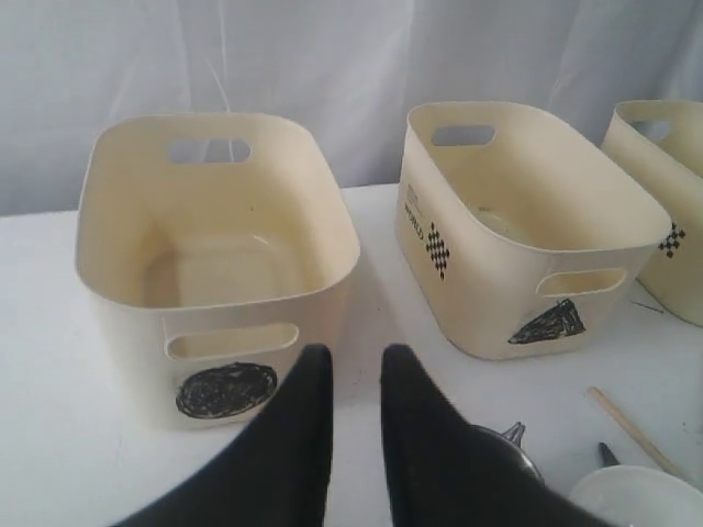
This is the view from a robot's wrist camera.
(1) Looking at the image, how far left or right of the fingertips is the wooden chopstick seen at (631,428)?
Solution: Right: 22.6 centimetres.
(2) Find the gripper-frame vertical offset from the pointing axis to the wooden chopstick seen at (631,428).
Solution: Down: 22.8 centimetres.
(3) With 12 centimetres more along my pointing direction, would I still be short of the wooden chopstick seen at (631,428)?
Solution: Yep.
